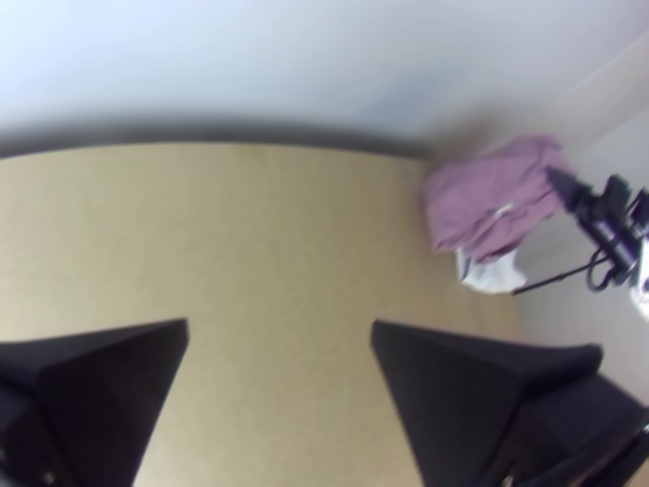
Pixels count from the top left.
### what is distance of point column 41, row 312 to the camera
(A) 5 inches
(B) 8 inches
(B) 8 inches

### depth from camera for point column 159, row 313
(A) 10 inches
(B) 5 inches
(A) 10 inches

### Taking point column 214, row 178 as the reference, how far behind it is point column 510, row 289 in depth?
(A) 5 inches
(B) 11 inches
(B) 11 inches

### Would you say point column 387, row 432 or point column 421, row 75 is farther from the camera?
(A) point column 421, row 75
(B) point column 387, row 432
(A) point column 421, row 75

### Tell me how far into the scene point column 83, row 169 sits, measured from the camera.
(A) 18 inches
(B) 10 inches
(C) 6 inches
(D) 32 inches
(B) 10 inches

